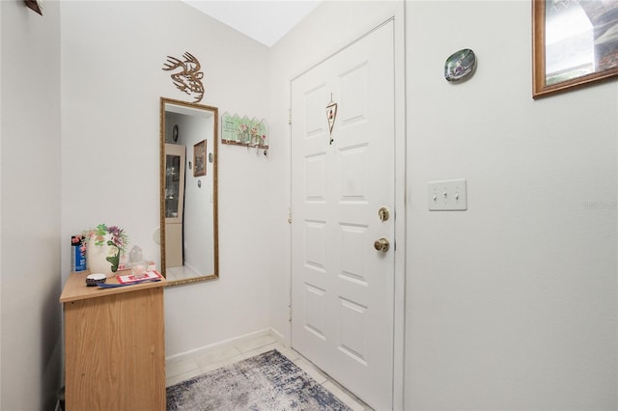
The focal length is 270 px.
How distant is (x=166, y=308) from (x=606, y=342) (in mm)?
2206

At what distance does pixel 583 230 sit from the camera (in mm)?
864

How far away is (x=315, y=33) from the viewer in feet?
6.14

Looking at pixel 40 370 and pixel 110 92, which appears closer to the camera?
pixel 40 370

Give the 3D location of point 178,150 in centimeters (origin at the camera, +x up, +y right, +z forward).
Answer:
(40, -94, 194)

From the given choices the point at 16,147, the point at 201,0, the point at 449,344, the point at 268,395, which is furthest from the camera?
the point at 201,0

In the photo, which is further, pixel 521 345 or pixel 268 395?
pixel 268 395

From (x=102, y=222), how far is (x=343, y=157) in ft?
4.98

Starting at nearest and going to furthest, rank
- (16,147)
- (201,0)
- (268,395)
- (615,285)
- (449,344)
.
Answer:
1. (615,285)
2. (16,147)
3. (449,344)
4. (268,395)
5. (201,0)

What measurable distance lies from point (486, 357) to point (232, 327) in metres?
1.76

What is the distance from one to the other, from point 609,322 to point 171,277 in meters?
2.18

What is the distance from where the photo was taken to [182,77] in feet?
6.28

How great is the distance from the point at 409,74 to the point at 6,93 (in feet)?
5.20

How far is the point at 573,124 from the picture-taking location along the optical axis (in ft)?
2.88

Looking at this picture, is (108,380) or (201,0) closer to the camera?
(108,380)

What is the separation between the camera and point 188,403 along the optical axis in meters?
1.54

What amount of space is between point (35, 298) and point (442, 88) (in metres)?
1.99

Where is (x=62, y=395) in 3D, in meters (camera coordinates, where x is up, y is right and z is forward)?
(-0.94, -1.23, 1.35)

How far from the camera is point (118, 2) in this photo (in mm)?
1691

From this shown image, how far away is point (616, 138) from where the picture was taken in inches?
31.7

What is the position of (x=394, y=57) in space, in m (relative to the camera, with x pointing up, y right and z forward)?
(0.75, 0.43, 1.37)

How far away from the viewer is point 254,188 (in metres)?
2.29

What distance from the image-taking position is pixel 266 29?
84.4 inches
